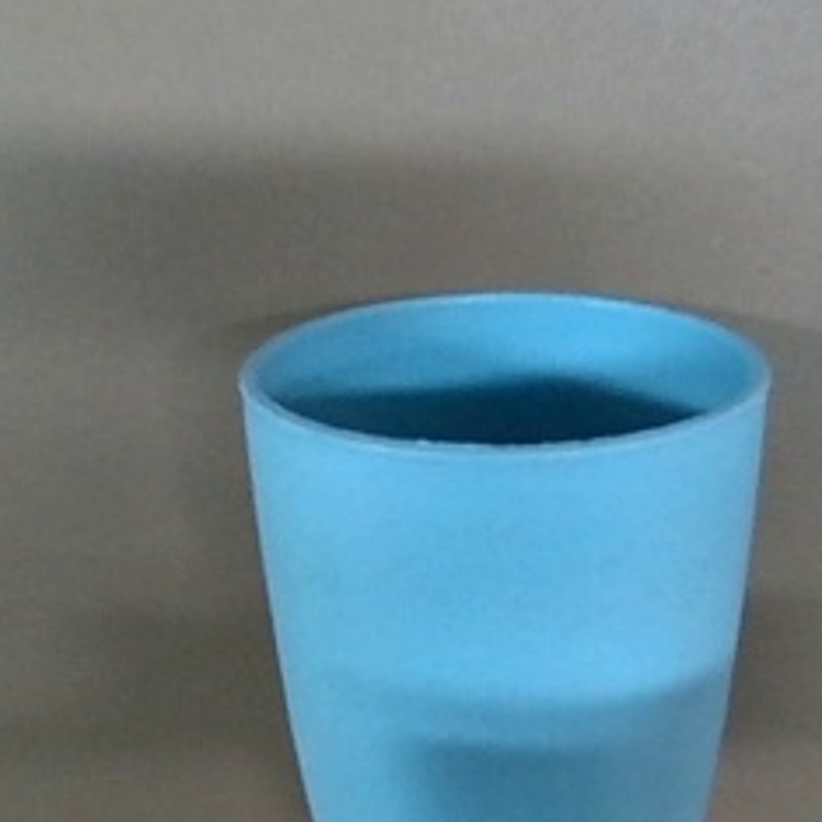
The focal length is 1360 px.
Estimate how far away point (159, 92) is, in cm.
23.3
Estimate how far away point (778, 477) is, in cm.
24.6
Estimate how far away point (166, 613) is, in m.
0.256
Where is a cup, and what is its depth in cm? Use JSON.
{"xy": [505, 480], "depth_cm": 18.8}
